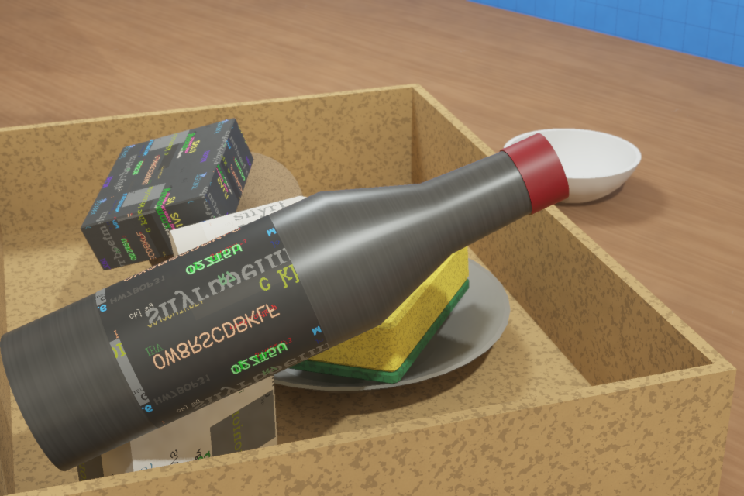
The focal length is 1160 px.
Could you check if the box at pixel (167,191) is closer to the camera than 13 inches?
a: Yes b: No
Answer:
b: No
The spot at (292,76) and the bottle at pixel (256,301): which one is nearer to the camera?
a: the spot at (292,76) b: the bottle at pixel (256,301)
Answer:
b: the bottle at pixel (256,301)
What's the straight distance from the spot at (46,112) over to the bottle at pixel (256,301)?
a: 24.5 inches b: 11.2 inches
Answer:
a: 24.5 inches
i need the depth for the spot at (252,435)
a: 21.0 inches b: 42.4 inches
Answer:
a: 21.0 inches
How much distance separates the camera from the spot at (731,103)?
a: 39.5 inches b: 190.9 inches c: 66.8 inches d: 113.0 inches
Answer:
a: 39.5 inches
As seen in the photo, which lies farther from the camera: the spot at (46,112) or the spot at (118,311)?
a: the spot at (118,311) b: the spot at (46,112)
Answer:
b: the spot at (46,112)
